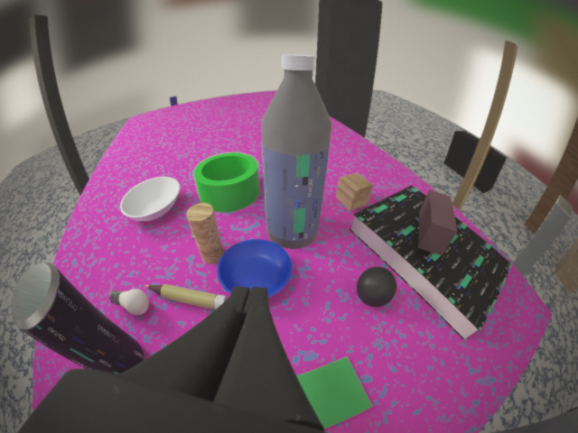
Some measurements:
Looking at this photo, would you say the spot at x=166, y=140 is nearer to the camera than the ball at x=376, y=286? No.
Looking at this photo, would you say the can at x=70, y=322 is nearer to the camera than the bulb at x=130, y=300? Yes.
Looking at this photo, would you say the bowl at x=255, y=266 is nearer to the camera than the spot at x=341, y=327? No.
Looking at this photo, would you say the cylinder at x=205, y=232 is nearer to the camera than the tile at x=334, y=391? No.
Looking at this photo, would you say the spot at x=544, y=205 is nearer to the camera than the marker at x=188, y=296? No.
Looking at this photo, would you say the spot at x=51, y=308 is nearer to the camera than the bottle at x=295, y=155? Yes.
